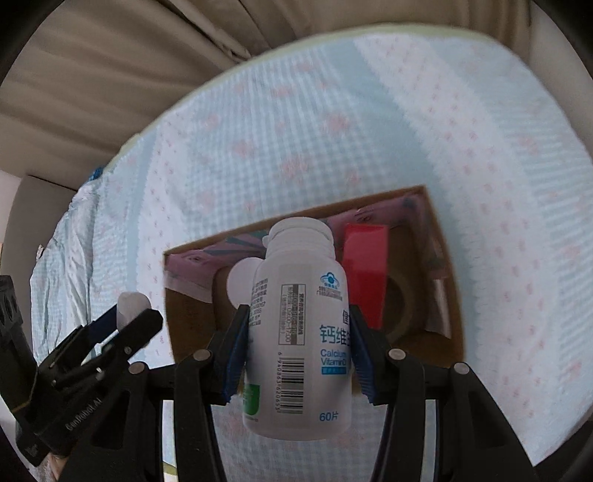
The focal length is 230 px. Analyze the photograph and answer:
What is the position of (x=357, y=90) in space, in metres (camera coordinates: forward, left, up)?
(0.311, -0.109, 0.281)

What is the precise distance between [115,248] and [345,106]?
63.9 centimetres

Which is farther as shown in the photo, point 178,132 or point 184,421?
point 178,132

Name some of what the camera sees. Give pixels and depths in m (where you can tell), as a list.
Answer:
- case (131,305)
- white calcium pill bottle (298,333): 0.090 m
- tape roll (401,307): 0.237 m
- red carton (365,270): 0.189 m

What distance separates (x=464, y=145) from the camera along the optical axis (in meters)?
0.238

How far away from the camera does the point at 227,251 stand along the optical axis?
270mm

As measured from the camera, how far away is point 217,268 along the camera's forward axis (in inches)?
12.53

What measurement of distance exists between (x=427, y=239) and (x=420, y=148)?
0.158 m

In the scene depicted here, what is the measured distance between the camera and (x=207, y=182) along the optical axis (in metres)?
0.380

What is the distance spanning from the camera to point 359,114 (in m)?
0.303

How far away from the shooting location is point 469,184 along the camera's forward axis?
9.12 inches

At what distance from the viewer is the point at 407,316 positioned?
218 mm

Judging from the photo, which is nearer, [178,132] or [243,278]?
[243,278]

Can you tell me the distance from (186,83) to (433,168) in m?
0.714

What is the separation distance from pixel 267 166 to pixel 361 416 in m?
0.390

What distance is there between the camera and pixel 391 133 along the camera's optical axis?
0.281 m

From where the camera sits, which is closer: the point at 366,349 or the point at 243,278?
the point at 366,349

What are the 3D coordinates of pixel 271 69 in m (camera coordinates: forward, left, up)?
(0.390, 0.054, 0.411)
